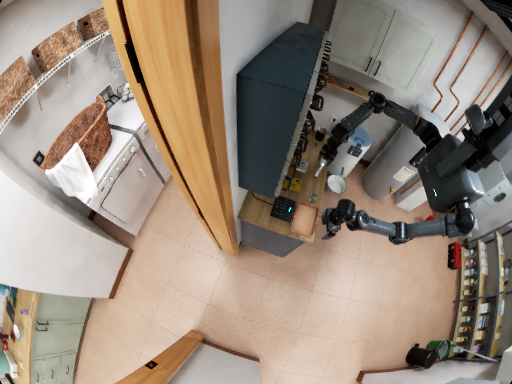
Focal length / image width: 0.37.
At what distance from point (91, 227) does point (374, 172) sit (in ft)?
10.168

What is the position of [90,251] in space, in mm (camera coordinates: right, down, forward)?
(-1360, 489, 1107)

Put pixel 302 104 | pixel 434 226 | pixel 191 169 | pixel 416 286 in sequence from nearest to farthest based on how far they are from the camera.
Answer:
pixel 302 104 → pixel 191 169 → pixel 434 226 → pixel 416 286

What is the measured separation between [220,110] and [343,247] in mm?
2019

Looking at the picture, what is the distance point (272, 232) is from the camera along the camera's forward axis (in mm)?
1200

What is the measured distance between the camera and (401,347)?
1293mm

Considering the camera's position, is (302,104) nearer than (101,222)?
Yes

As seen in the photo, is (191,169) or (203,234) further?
(203,234)

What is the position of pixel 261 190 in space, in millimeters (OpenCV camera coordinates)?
(23, -6, 819)

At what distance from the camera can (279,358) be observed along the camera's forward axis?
134.4 centimetres

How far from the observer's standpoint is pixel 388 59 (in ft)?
3.280

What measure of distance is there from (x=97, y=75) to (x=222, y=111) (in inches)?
81.23

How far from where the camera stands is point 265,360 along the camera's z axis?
1.330 metres

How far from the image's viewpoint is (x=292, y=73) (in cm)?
40.4

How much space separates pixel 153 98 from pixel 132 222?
1.791m

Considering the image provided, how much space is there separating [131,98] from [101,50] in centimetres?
69.5

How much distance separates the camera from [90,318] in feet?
4.156

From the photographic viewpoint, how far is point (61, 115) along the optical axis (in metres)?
1.025

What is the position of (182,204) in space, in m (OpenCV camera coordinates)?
(-0.821, 0.140, 2.032)

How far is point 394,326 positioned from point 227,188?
2.496m

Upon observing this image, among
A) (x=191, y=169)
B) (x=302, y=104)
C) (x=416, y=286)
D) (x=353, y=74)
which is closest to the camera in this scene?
(x=302, y=104)

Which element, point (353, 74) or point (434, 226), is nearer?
point (434, 226)

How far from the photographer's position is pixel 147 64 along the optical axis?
0.240 m
